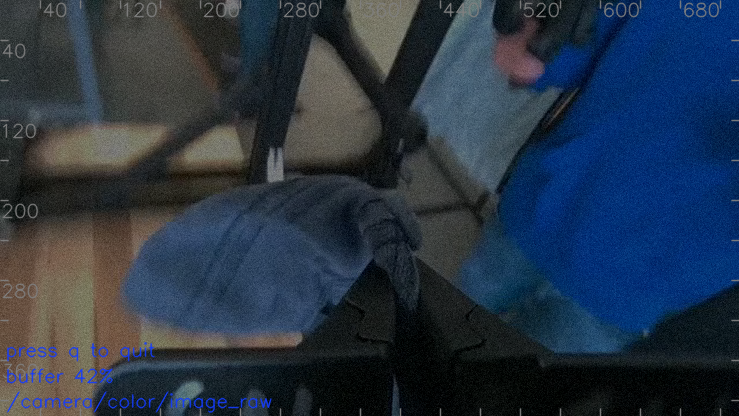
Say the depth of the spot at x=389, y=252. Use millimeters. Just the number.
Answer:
91
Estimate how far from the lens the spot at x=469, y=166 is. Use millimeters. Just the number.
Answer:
2328
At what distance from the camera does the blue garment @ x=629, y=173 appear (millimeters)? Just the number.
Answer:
503
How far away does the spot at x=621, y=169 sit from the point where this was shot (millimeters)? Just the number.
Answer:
509
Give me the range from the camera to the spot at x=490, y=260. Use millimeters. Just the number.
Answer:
746
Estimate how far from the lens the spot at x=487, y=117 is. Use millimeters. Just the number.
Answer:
2105
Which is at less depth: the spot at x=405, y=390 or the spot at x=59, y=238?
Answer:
spot at x=405, y=390
